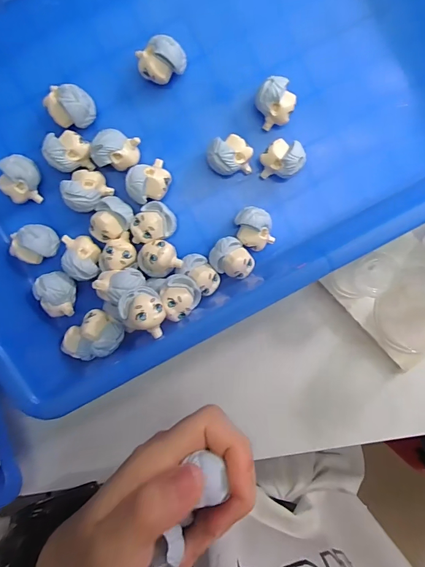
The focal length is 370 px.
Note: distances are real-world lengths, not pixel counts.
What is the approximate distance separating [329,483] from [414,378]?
0.174m

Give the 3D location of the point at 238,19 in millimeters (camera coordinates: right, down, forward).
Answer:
(17, -165, 228)

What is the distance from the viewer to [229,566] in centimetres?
23.0

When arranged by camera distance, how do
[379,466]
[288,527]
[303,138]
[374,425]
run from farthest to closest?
[379,466], [288,527], [374,425], [303,138]

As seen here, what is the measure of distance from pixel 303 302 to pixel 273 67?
0.156 m

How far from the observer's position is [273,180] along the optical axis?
24.6 cm

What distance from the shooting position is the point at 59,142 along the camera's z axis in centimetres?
22.5

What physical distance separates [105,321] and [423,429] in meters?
0.244

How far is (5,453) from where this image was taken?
0.837 ft

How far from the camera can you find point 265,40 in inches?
9.03

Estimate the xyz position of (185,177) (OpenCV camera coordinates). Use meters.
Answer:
(-0.017, -0.070, 0.245)

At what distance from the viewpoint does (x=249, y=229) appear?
0.755 feet

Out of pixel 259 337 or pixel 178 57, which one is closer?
pixel 178 57

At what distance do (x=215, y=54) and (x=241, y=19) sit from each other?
26mm

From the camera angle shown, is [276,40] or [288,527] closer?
[276,40]

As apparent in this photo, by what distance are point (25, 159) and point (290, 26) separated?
18.3cm

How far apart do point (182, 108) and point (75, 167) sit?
7.8 cm

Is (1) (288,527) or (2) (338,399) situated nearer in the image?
(2) (338,399)

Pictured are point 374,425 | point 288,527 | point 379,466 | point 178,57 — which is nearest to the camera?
point 178,57

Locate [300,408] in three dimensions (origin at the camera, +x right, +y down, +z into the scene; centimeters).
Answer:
(6.7, 9.4, 27.9)

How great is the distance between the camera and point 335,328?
0.266 meters

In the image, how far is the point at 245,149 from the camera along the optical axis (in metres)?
0.227

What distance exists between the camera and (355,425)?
277 millimetres
